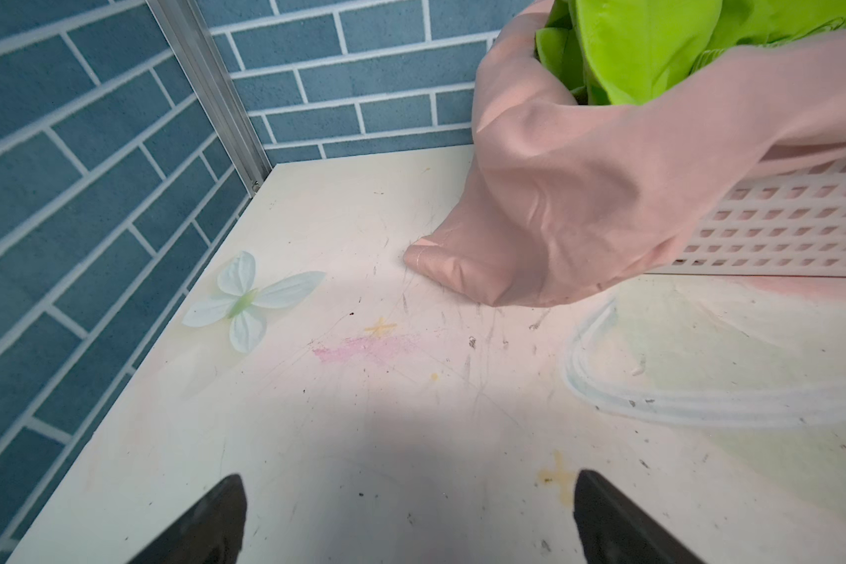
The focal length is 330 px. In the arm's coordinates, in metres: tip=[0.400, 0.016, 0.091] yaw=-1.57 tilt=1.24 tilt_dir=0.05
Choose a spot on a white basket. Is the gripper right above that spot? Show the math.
White basket: pixel (803, 223)
Where the gripper would land: (428, 547)
Gap right in the image ≈ 0.209 m
Gap up in the image ≈ 0.118 m
Image right, in the arm's axes = (cos(yaw), sin(yaw)) = (cos(-1.57), sin(-1.57)) = (0.001, -1.000)
Image up, in the arm's axes = (-sin(yaw), cos(yaw)) = (1.000, 0.001)
Move = gap right · image right + gap up · image up = 0.209 · (0.001, -1.000) + 0.118 · (1.000, 0.001) = (0.118, -0.209) m
Goal = tip + move = (0.400, 0.016) + (0.118, -0.209) = (0.518, -0.193) m
Length of the move = √(0.118² + (-0.209)²) = 0.240 m
Lined up (within 0.02 m)? 0.240 ≥ 0.02, so no
